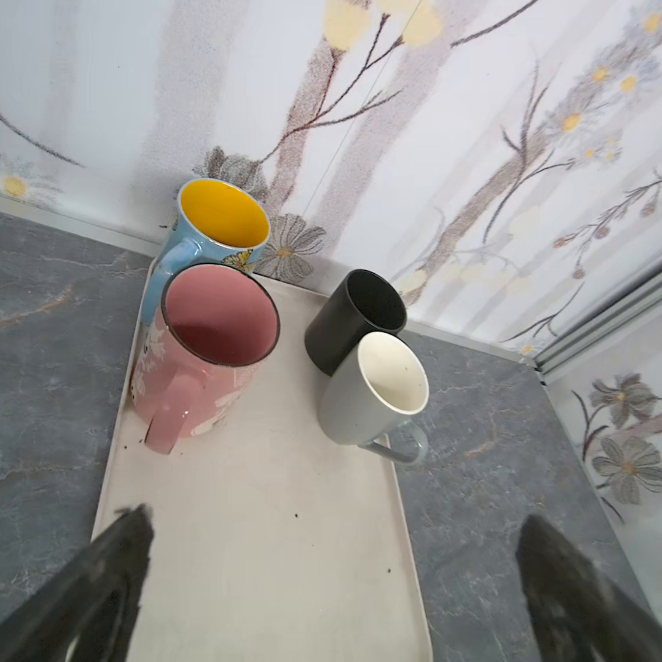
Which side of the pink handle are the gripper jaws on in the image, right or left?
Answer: right
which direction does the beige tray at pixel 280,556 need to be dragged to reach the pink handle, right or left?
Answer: left
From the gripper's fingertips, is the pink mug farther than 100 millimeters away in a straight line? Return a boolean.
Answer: true
